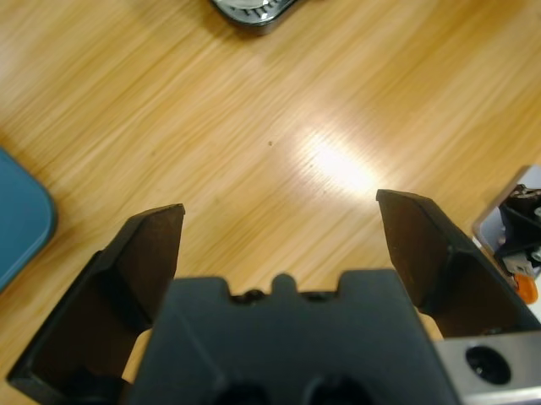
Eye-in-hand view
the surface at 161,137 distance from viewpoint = 0.21 m
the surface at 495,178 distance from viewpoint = 0.28 m
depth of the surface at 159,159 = 0.21 m
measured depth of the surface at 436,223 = 0.08 m
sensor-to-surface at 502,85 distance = 0.27 m
